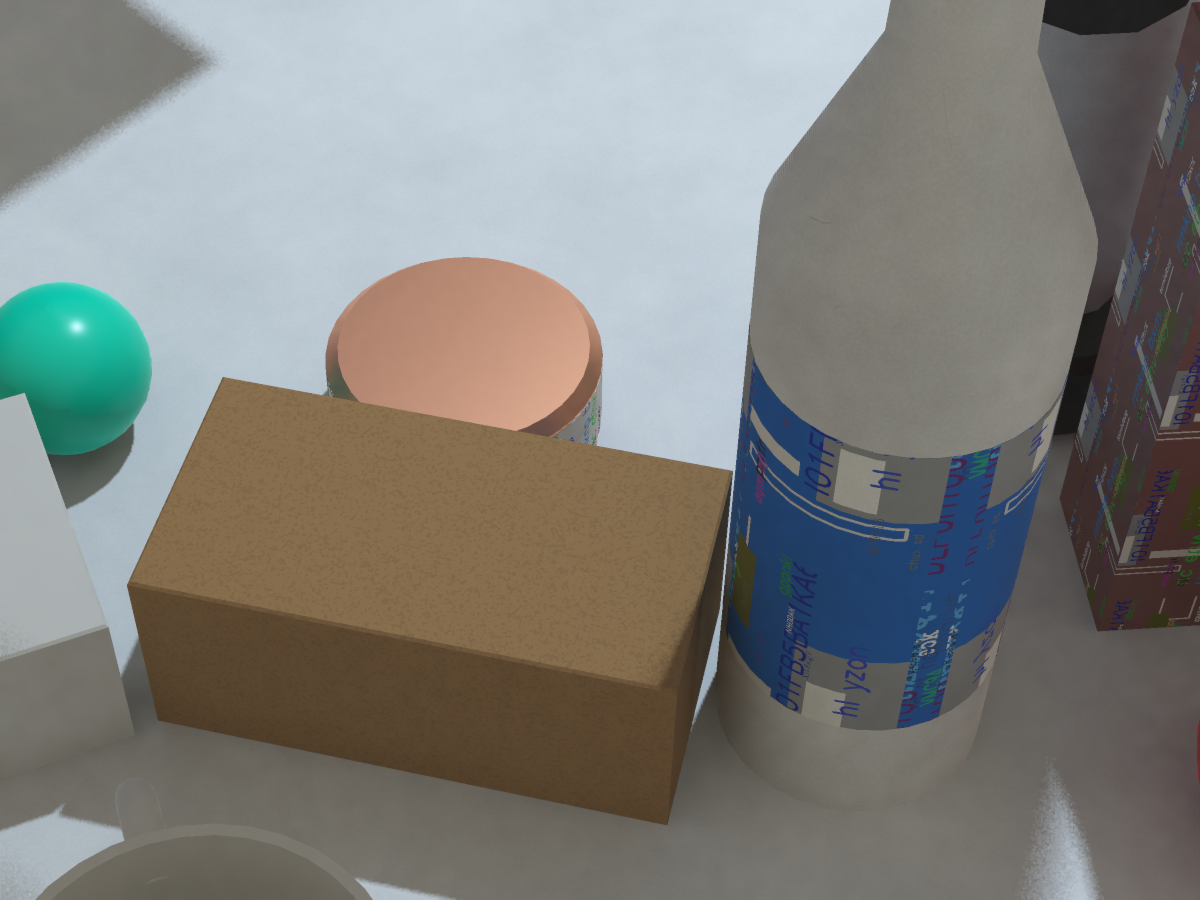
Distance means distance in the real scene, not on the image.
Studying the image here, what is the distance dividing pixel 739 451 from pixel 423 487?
0.320 feet

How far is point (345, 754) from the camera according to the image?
2.081ft

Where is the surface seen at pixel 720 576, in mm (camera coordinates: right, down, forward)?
(34, 36, 651)

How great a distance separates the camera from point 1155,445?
1.990ft

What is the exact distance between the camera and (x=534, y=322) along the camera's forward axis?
70.1 centimetres

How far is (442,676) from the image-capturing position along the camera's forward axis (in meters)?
0.59

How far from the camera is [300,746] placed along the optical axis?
2.089 feet

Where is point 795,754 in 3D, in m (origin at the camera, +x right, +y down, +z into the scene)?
(0.053, 0.083, 0.616)

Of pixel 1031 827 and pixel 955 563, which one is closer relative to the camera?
pixel 955 563

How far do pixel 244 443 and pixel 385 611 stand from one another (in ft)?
0.23

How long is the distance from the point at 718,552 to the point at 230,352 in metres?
0.20

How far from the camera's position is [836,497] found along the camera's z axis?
0.53 m

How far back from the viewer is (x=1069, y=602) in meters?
0.68

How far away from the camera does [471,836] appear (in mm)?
622

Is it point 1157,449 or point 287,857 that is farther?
point 1157,449

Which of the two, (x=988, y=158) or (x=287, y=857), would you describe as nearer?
(x=988, y=158)

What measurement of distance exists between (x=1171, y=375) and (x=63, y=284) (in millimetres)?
328

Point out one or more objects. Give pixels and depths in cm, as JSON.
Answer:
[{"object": "ball", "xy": [74, 364], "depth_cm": 67.1}, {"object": "box", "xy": [435, 597], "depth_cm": 59.4}]
